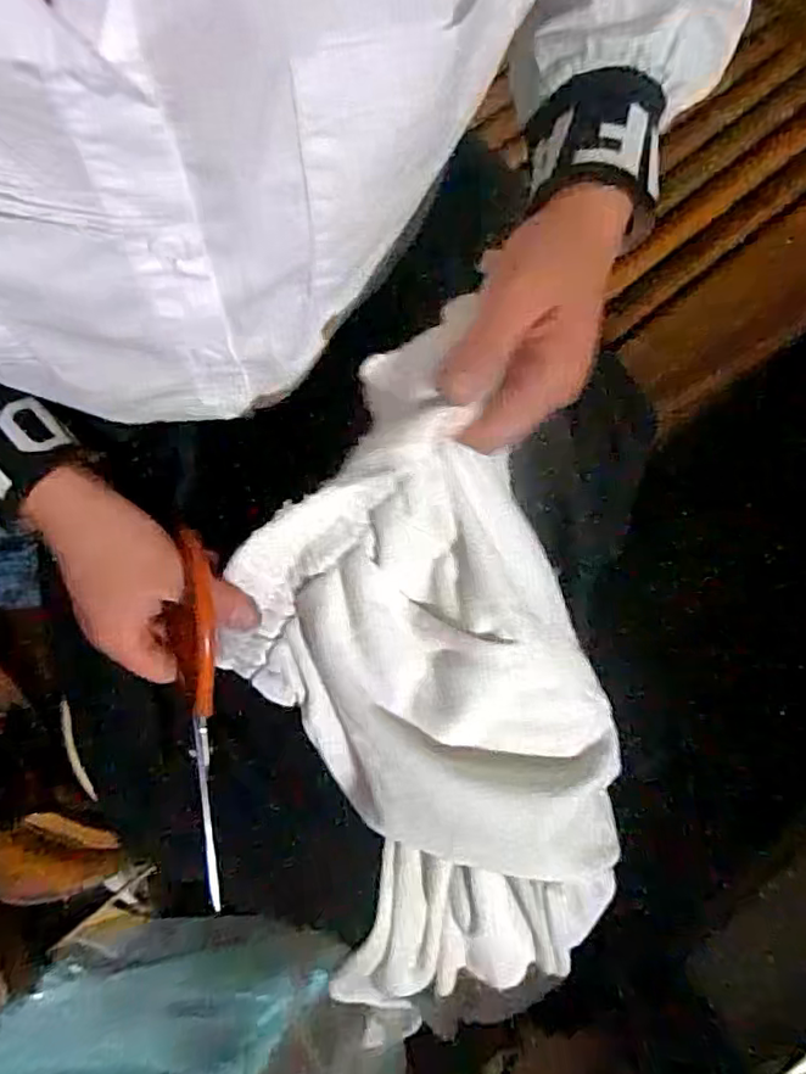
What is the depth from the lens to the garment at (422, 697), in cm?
37.1
